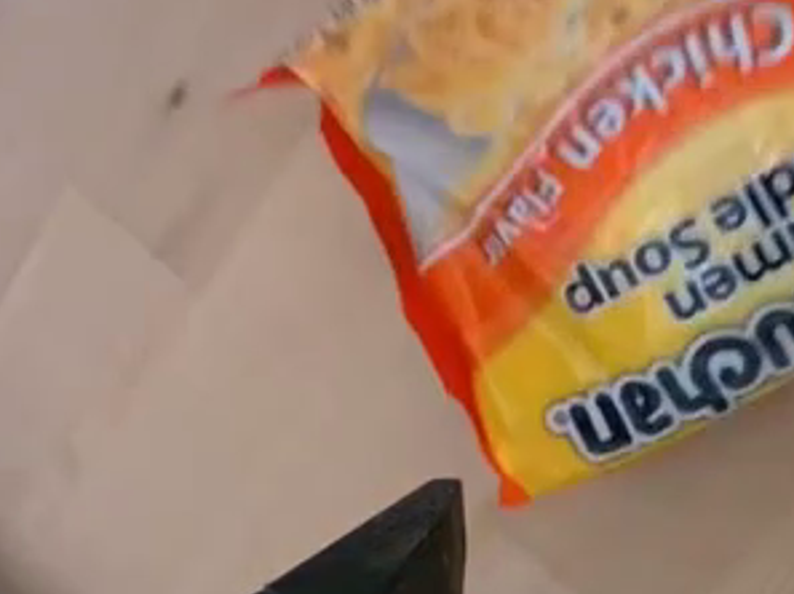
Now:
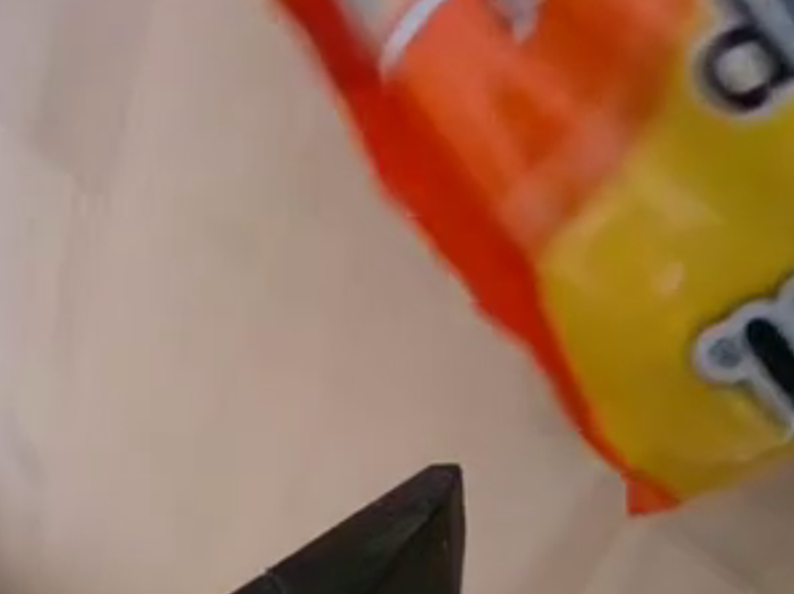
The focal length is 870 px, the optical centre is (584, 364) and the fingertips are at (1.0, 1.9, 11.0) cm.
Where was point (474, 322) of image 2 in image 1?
[432, 387]
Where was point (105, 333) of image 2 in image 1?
[172, 373]
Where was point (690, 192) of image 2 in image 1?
[553, 343]
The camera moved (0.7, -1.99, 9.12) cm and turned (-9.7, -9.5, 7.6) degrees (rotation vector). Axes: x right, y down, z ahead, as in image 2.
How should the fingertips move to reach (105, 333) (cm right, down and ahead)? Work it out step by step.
Match in image 1: (172, 373)
Lens distortion: small
With the camera's turn undone = (172, 373) rotated by (9.7, 9.5, -7.6) degrees = (330, 271)
Disparity in x = 330 - 105 = 225 px
Pixels from centre = 330 - 584 = -254 px
Depth = (focal length * move right - pixels from centre * move ahead) / disparity = (870 * 0.7 - (-254) * 9.12) / 225 = (609 - (-2316.48)) / 225 = 2925.48 / 225 = 13.0 cm
Right of the camera = (x - centre x) * depth / focal length = (105 - 584) * 13.0 / 870 = -7.2 cm
Down from the camera = (y - centre y) * depth / focal length = (333 - 364) * 13.0 / 870 = -0.5 cm
From the fingertips = (right, down, depth) - fingertips = (-7.2, -0.5, 13.0) - (1.0, 1.9, 11.0) = (-8.2, -2.4, 2.0) cm
Would closing now pinch that exact spot? no
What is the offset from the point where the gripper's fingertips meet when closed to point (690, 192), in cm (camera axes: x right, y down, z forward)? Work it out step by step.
Match in image 1: (553, 343)
Lens distortion: too large to triangulate
Estimated depth ≈ 6.6 cm
Right of the camera = (x - centre x) * depth / focal length = (690 - 584) * 6.6 / 870 = 0.8 cm
Down from the camera = (y - centre y) * depth / focal length = (192 - 364) * 6.6 / 870 = -1.3 cm
From the fingertips = (right, down, depth) - fingertips = (0.8, -1.3, 6.6) - (1.0, 1.9, 11.0) = (-0.2, -3.2, -4.4) cm
Would closing now pinch that exact spot? no
